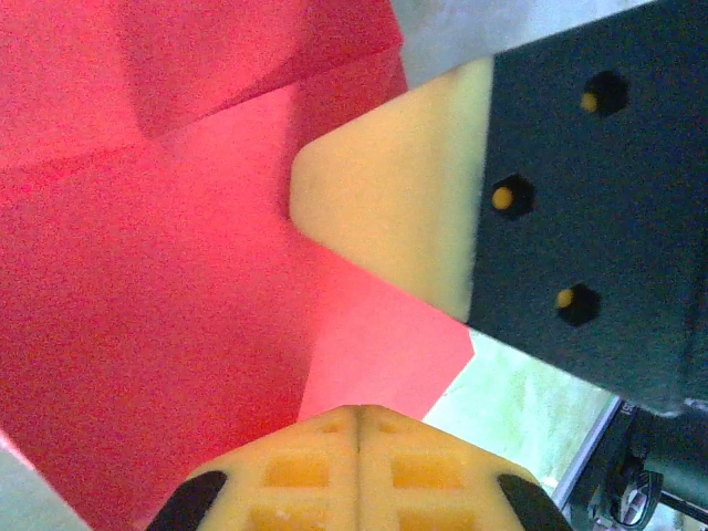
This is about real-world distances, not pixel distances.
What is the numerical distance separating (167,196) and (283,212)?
0.073 feet

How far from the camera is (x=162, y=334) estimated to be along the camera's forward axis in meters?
0.070

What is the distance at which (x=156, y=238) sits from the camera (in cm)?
6.8

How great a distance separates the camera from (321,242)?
78 millimetres

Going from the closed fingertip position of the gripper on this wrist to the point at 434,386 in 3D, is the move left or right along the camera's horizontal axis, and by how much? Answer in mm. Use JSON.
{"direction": "right", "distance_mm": 23}

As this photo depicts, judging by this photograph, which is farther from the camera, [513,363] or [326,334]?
[513,363]

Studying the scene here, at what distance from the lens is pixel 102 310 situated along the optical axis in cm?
6.4

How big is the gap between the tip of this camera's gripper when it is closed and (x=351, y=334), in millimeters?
16

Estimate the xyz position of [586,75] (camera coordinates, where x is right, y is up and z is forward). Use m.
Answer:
(0.030, 0.024, 0.055)

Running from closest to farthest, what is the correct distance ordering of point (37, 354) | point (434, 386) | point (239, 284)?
point (37, 354), point (239, 284), point (434, 386)

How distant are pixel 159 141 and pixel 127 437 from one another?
0.047m

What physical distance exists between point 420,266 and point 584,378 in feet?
0.092

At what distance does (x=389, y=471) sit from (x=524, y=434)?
148 millimetres

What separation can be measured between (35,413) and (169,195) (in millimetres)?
36

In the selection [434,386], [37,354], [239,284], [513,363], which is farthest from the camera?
[513,363]

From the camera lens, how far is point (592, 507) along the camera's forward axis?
0.847 ft

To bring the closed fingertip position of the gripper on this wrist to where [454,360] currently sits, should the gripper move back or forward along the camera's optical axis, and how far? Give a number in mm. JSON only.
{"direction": "forward", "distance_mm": 42}

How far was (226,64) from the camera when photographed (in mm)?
71

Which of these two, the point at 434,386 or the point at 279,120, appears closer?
the point at 279,120

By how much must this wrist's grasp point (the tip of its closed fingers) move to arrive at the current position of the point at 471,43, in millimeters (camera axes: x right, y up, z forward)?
(31, 90, 23)

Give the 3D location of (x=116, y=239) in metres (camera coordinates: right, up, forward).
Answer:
(-0.035, 0.004, 0.064)

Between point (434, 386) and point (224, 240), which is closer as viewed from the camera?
point (224, 240)

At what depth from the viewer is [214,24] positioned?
6.9 centimetres

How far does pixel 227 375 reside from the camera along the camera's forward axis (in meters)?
0.081

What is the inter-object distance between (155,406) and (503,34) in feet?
0.437

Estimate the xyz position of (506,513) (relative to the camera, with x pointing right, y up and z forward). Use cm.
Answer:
(1.9, -3.2, 5.5)

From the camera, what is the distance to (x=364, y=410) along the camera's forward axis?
86 millimetres
